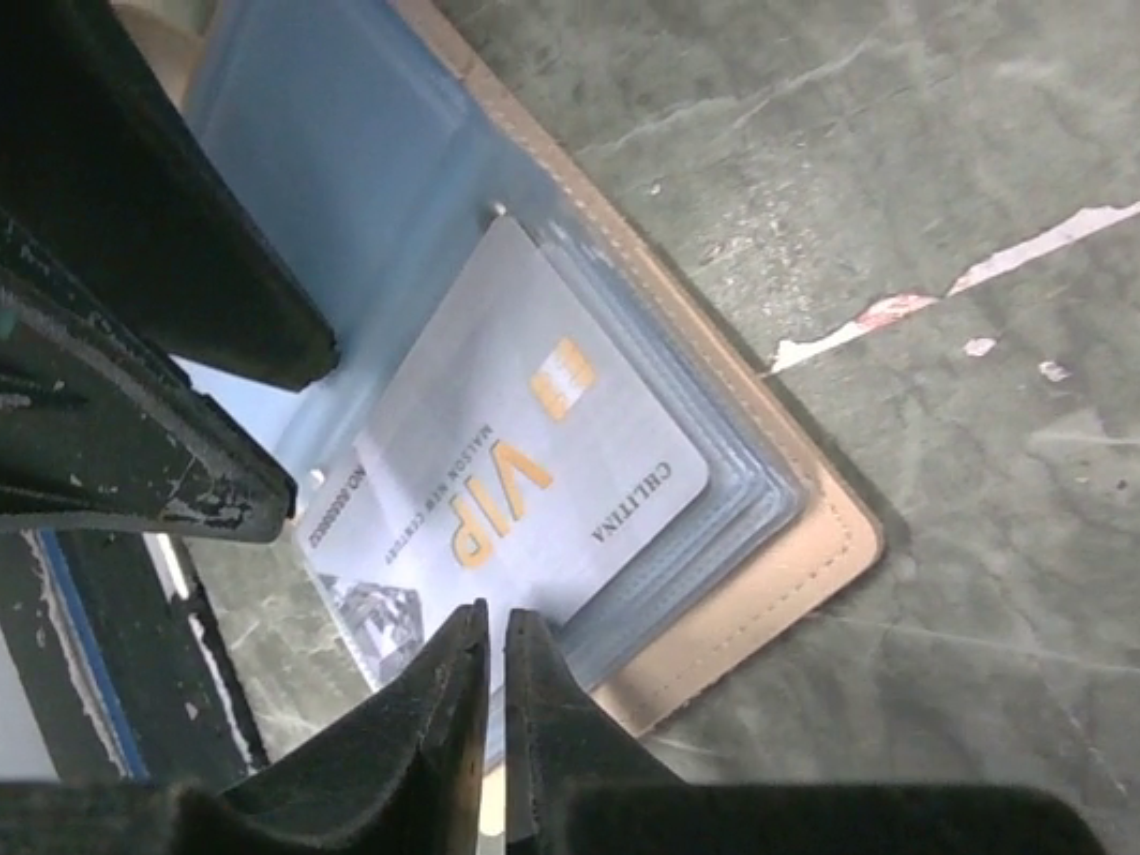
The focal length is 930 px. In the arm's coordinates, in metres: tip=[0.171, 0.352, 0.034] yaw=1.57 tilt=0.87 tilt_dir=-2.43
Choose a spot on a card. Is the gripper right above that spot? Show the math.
Card: pixel (517, 472)
Spot straight below the gripper: (579, 588)
Error right in the image ≈ -0.005 m
Error up in the image ≈ 0.022 m
Image right, in the arm's axes = (cos(yaw), sin(yaw)) = (cos(1.57), sin(1.57)) = (0.001, 1.000)
Image up, in the arm's axes = (-sin(yaw), cos(yaw)) = (-1.000, 0.001)
Move = error right × image right + error up × image up = -0.005 × (0.001, 1.000) + 0.022 × (-1.000, 0.001) = (-0.022, -0.005) m
Goal = tip + move = (0.171, 0.352) + (-0.022, -0.005) = (0.149, 0.347) m
Length of the move = √((-0.022)² + (-0.005)²) = 0.023 m
Lined up (within 0.02 m)? 0.023 ≥ 0.02, so no
